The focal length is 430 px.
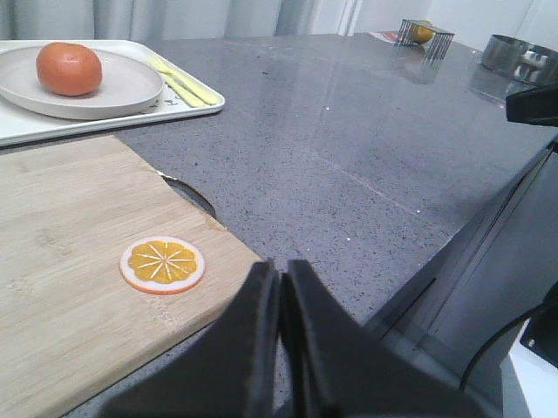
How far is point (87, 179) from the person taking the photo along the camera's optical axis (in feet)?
1.231

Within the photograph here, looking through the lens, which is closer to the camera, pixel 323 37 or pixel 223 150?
pixel 223 150

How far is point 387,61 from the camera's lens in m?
1.106

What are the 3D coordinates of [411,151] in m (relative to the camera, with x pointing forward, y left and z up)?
(0.637, -0.196, 0.056)

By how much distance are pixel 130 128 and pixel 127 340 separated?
1.019 ft

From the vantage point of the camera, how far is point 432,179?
0.569m

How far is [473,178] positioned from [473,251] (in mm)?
656

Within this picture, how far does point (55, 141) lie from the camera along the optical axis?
0.445 m

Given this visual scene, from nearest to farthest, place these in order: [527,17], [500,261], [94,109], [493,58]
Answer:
[94,109], [500,261], [493,58], [527,17]

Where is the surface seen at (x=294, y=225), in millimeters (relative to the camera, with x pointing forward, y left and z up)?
(414, -14, -35)

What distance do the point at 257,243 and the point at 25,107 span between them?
0.301 meters

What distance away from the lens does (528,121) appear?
15.41 inches

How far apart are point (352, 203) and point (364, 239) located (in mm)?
63

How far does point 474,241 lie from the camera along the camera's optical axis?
1165mm

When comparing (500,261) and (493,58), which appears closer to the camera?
(500,261)

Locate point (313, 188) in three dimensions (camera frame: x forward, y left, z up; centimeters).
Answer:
(48.2, -3.8, 0.1)

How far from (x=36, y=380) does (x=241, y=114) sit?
17.59 inches

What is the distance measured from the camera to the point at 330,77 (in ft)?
2.836

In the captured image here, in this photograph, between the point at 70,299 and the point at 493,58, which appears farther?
the point at 493,58

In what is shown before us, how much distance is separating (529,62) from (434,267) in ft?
3.496

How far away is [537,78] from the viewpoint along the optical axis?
1240mm

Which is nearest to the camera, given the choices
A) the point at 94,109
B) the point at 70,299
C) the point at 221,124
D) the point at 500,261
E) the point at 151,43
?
the point at 70,299

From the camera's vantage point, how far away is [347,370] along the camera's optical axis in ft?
0.222
